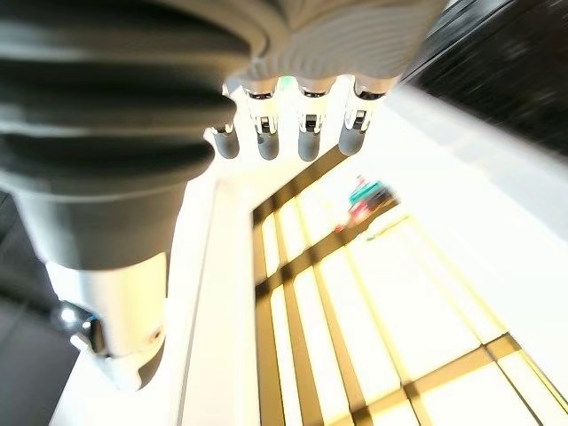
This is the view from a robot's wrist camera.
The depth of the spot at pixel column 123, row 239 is seven centimetres.
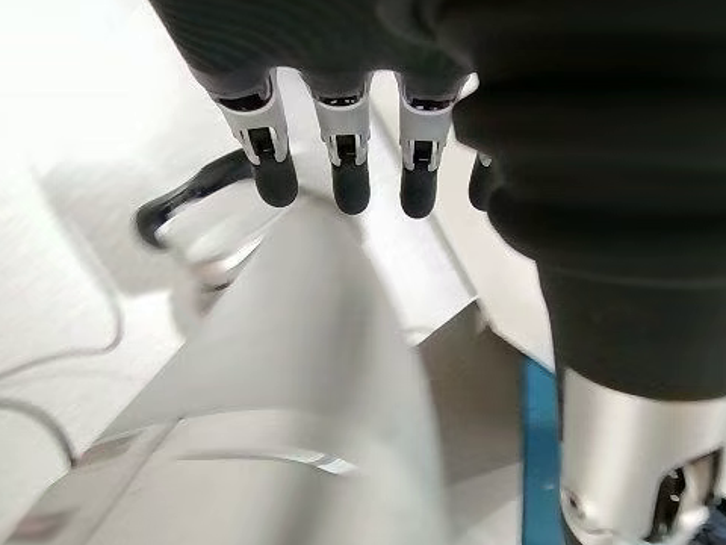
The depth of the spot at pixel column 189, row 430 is twelve centimetres.
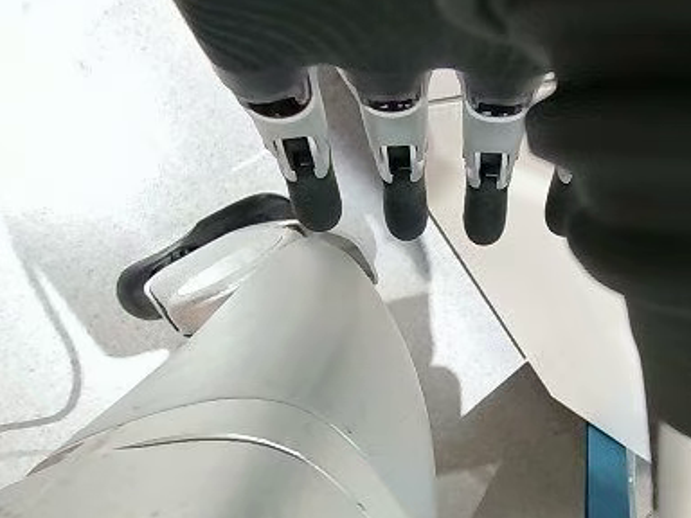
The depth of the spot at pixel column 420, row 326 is sixty-two centimetres.
